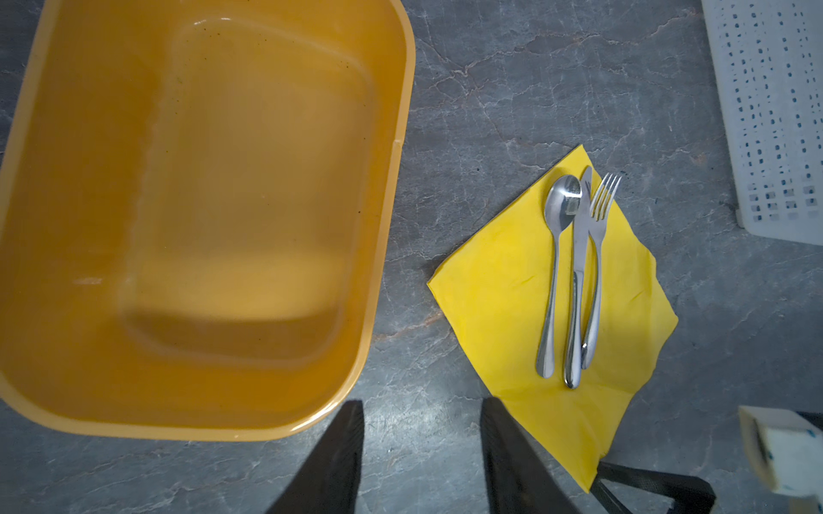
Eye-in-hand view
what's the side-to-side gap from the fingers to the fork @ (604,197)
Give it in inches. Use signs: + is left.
-7.2
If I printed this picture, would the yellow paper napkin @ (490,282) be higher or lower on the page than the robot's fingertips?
higher
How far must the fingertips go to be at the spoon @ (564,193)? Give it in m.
0.228
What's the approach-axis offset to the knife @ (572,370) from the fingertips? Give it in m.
0.123
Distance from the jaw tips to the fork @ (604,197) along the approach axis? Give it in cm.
20.3
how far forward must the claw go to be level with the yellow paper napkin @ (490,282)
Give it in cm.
14.2
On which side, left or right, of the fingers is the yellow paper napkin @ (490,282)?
right
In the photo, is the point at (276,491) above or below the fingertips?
below
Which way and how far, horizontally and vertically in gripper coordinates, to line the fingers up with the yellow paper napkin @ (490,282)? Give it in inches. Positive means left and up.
[-2.5, -1.6]
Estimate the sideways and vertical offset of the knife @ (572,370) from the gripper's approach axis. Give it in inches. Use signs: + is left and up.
[-5.6, -4.5]
